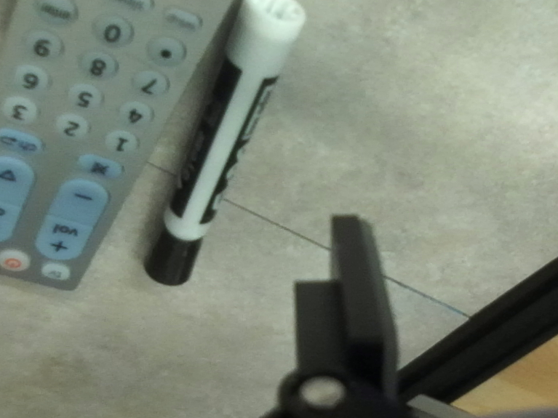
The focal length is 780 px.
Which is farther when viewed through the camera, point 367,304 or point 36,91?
point 36,91

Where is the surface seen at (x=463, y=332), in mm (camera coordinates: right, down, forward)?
(83, 55, 347)

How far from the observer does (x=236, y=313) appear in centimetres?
33.6

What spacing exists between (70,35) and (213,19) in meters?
0.04

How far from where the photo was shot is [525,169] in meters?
0.28

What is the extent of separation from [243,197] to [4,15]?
10.1 cm

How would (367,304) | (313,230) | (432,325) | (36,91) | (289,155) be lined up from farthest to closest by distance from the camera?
(432,325)
(313,230)
(289,155)
(36,91)
(367,304)

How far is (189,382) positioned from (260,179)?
0.442 feet

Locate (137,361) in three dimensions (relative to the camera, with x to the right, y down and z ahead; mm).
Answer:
(-64, 69, 356)

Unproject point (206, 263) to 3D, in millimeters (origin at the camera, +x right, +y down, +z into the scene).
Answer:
(-29, 22, 311)

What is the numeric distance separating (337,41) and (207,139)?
5.1 centimetres

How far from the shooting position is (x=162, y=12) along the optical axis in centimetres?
20.0

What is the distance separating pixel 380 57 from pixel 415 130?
0.111 feet

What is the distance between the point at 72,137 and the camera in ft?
0.76

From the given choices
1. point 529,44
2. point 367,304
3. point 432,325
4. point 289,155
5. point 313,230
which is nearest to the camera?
point 367,304

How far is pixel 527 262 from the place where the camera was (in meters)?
0.32

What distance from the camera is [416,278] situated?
1.068 feet

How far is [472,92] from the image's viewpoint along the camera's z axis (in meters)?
0.26

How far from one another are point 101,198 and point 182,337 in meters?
0.11

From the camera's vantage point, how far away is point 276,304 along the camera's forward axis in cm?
33.4

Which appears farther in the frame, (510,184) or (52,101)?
(510,184)

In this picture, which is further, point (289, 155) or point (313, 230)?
point (313, 230)

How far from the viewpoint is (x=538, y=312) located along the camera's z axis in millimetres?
323
